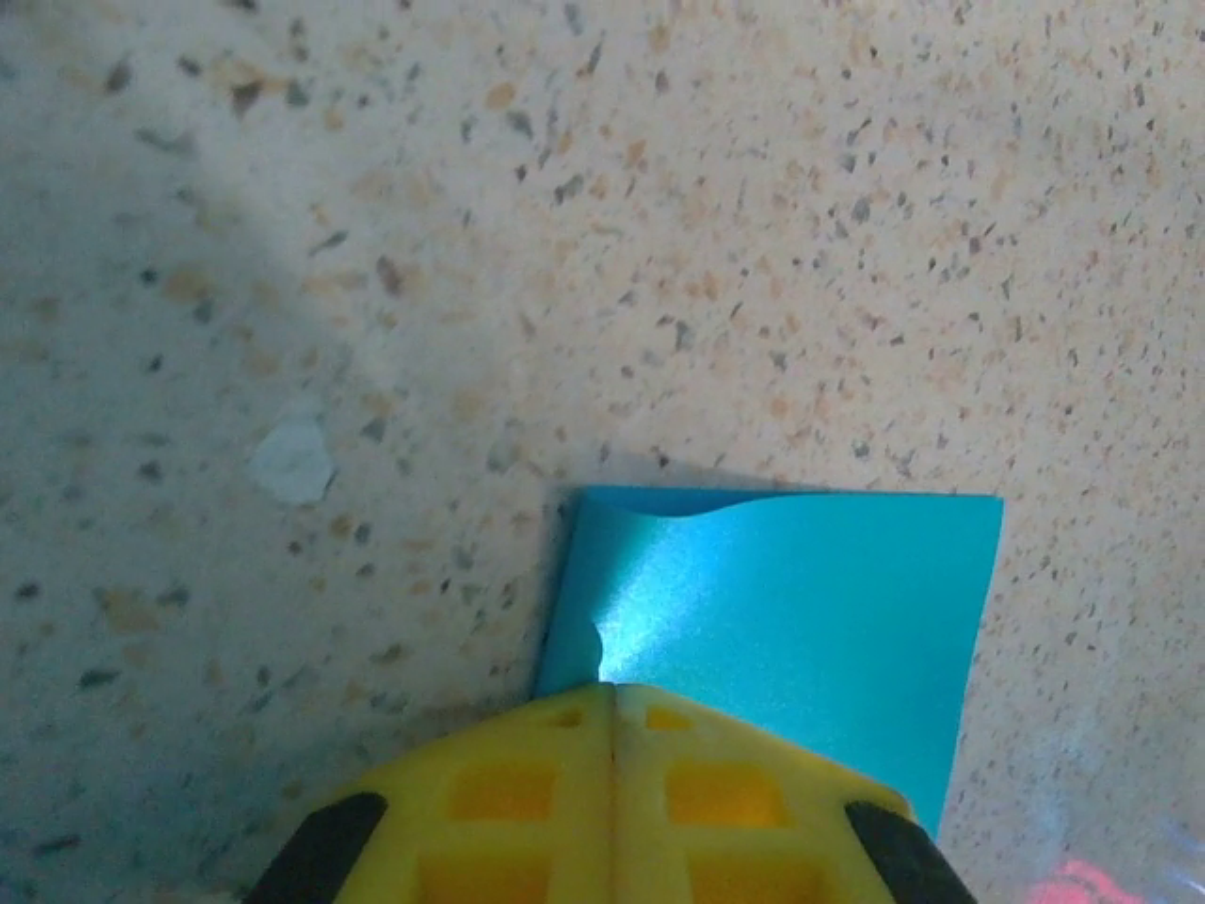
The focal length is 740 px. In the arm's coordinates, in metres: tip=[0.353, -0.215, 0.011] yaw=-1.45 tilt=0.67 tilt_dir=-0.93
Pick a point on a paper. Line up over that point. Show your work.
Paper: pixel (791, 605)
Going straight down, the gripper lands at: (607, 716)
Error right in the image ≈ 0.030 m
Error up in the image ≈ 0.009 m
Image right, in the arm's axes = (cos(yaw), sin(yaw)) = (cos(-1.45), sin(-1.45)) = (0.121, -0.993)
Image up, in the arm's axes = (-sin(yaw), cos(yaw)) = (0.993, 0.121)
Move = error right × image right + error up × image up = 0.030 × (0.121, -0.993) + 0.009 × (0.993, 0.121) = (0.013, -0.029) m
New position = tip + move = (0.353, -0.215) + (0.013, -0.029) = (0.366, -0.244) m
Distance to move = √(0.013² + (-0.029)²) = 0.032 m
Lined up before moving (within 0.02 m)? 0.032 ≥ 0.02, so no
